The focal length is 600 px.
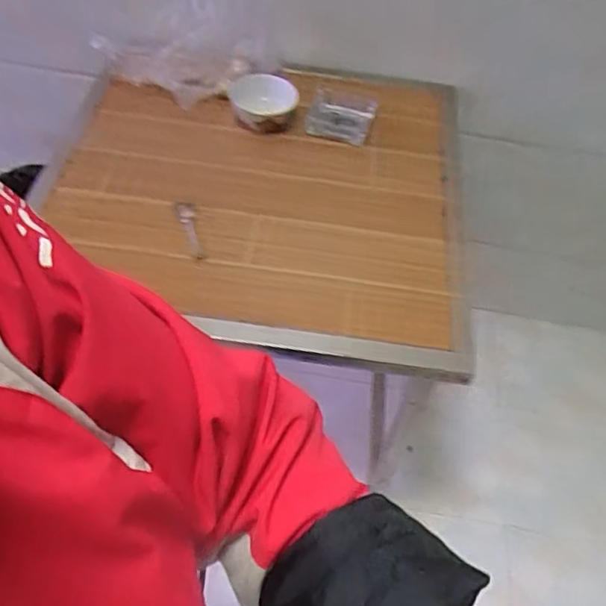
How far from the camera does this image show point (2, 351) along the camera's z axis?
18.6 cm

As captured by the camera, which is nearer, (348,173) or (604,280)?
(348,173)

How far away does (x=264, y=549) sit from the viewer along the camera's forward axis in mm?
310

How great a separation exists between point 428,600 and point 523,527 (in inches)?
44.25

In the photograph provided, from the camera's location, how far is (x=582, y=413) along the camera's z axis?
142.6 centimetres

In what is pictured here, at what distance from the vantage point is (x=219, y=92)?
0.992m

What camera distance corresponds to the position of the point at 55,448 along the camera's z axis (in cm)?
19.7

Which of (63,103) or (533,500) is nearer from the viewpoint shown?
(63,103)

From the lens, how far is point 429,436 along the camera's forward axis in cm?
130.9

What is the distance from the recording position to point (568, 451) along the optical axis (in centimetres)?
137.3

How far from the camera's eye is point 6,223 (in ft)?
0.664

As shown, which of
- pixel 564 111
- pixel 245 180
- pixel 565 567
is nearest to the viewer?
pixel 245 180

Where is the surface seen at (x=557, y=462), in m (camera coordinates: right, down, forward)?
(0.577, 0.362, 1.359)

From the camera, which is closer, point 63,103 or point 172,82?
point 172,82

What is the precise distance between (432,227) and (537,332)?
818 millimetres

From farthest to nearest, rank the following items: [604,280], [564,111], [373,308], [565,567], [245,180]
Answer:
[604,280]
[565,567]
[564,111]
[245,180]
[373,308]

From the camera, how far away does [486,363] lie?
4.847 ft

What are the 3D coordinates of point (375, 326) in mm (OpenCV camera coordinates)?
(95, 31, 790)

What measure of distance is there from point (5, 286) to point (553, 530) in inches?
52.36

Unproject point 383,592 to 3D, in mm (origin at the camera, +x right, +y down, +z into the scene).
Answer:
(38, 137, 283)

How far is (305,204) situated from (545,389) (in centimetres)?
89.7

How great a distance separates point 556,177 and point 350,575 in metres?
1.095

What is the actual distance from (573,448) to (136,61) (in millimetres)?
1220
